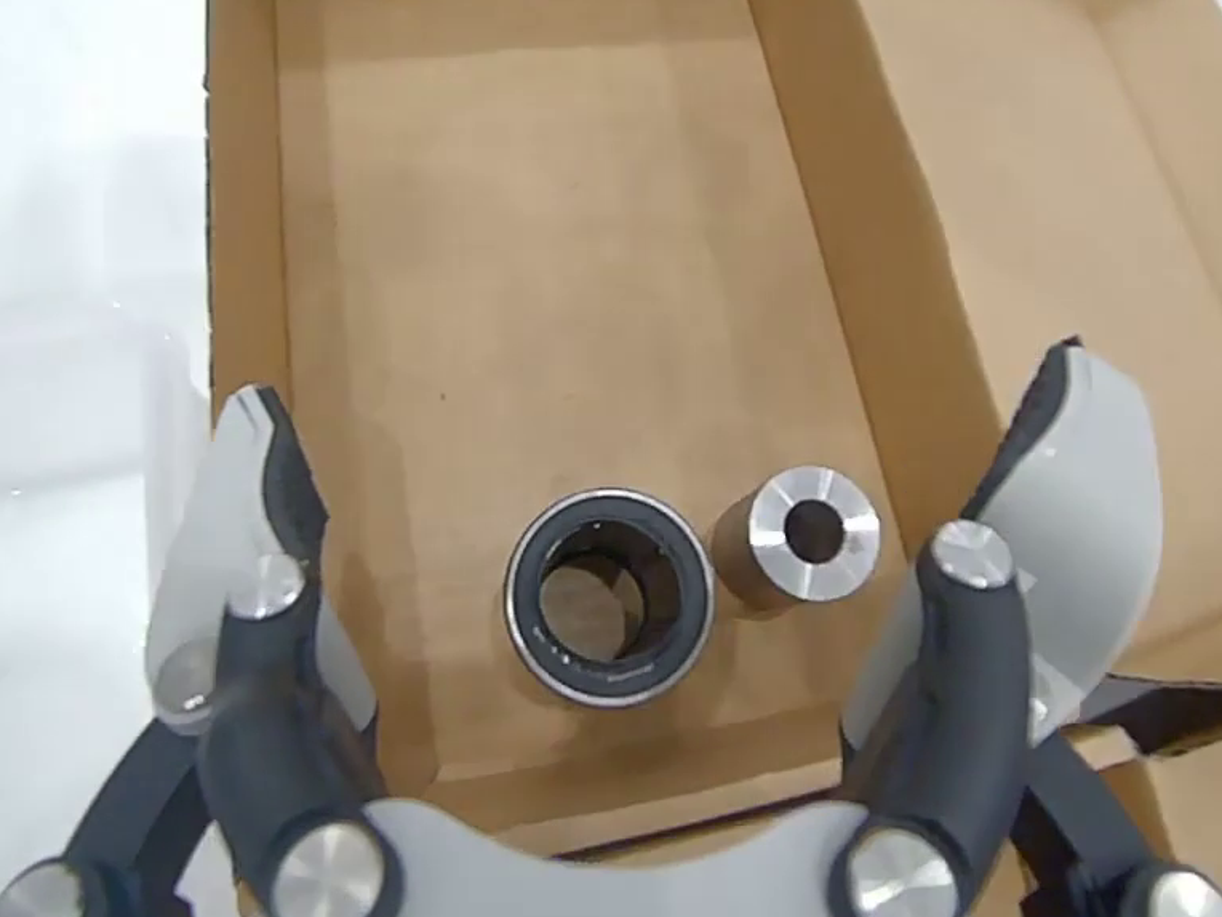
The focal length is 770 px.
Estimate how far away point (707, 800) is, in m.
0.18
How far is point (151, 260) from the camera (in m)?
0.27
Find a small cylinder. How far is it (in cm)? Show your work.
Pixel: (808, 533)
Opposite edges: (765, 480), (825, 600)
Size in the image = sqrt((825 - 765)**2 + (600 - 480)**2) = 134 px
Physical size ~ 3.7 cm
Distance = focal length * physical size / size in the image = 770 * 3.7 / 134 = 21.3 cm
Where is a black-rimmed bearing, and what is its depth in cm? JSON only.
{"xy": [622, 546], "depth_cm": 21.1}
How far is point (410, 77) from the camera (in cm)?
30.8
